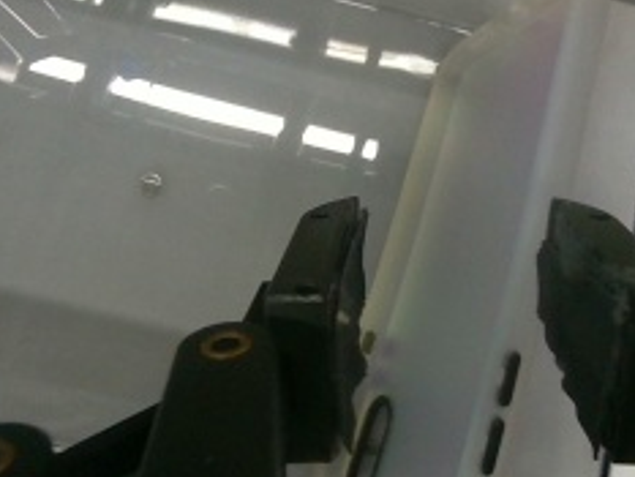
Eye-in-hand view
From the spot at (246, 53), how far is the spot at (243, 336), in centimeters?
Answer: 15.2 cm
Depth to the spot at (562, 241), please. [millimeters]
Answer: 88 mm
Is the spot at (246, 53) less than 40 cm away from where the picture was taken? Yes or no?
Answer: yes
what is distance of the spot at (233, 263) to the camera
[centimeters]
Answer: 19.5 cm
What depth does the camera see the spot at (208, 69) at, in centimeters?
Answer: 20.5 cm
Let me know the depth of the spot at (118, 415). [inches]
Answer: 7.4 in
